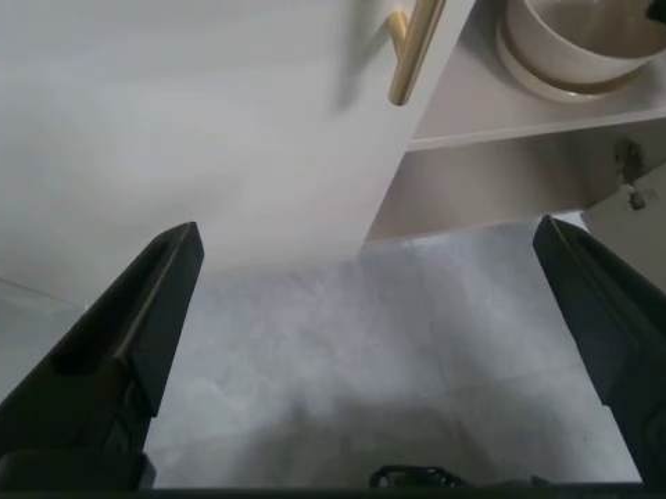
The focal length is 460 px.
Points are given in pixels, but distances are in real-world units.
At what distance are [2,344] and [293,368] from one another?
39.7cm

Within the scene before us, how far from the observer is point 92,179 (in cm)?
30.5

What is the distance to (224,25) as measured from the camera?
197 mm

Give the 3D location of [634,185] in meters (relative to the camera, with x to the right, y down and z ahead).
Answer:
(0.426, -0.091, 0.631)

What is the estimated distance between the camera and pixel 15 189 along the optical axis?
29.7cm

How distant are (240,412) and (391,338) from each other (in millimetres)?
274

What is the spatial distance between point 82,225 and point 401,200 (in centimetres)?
46.2

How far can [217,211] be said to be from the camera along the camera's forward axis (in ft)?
1.337

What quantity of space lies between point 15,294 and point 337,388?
466 millimetres

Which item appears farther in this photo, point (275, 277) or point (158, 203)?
point (275, 277)

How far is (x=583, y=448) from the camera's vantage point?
29.12 inches

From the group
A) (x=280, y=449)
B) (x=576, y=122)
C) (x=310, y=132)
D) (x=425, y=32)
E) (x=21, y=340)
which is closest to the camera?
(x=425, y=32)

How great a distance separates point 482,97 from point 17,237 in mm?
421

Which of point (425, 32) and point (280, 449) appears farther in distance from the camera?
point (280, 449)

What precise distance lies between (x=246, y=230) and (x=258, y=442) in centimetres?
39.6

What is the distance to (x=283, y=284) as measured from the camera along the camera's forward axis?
30.82 inches

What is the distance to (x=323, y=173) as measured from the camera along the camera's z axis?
372 mm

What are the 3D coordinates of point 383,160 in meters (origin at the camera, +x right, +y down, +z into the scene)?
(0.042, -0.073, 0.373)

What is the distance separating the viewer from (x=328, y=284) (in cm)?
79.0

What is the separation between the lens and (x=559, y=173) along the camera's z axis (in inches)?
29.18

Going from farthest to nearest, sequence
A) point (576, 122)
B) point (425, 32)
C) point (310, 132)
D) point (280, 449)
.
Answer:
1. point (280, 449)
2. point (576, 122)
3. point (310, 132)
4. point (425, 32)

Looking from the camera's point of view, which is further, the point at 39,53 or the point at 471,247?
the point at 471,247

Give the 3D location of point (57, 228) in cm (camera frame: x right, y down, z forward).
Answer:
(-22.5, -1.7, 37.1)
